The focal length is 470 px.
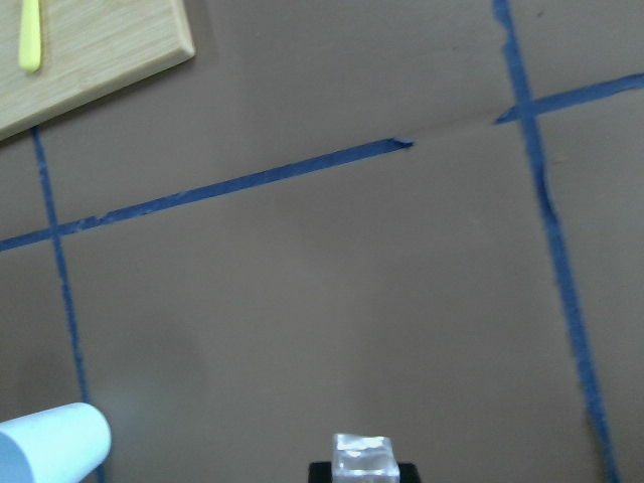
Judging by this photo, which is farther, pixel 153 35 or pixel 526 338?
pixel 153 35

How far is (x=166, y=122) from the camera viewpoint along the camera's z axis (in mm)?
376

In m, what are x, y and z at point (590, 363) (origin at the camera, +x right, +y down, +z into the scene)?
(0.167, 0.077, 0.290)

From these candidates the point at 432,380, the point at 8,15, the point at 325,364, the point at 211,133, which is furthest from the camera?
the point at 8,15

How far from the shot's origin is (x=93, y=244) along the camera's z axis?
401 millimetres

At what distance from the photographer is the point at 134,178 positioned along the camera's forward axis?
386 millimetres

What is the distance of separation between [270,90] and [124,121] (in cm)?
13.3

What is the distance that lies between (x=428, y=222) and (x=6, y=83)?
380mm

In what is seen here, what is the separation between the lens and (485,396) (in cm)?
30.9

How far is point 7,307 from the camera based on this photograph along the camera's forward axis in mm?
431

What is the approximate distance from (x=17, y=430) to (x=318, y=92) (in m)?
0.33

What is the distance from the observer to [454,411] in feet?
1.03

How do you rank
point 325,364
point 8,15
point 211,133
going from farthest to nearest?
point 8,15, point 211,133, point 325,364

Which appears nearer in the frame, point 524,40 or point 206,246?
point 524,40

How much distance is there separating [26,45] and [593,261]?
0.46 meters

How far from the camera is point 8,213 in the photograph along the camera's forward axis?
0.43 m

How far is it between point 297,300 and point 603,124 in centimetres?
23.2

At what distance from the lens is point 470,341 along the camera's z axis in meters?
0.31

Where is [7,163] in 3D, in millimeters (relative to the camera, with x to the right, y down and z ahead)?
(-291, -70, 427)

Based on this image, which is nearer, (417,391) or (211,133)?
(417,391)

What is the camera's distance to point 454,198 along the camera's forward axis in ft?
1.02

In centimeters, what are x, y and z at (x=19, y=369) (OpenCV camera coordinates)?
(-28.0, 12.0, 42.8)

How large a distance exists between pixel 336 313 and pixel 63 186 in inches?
10.52
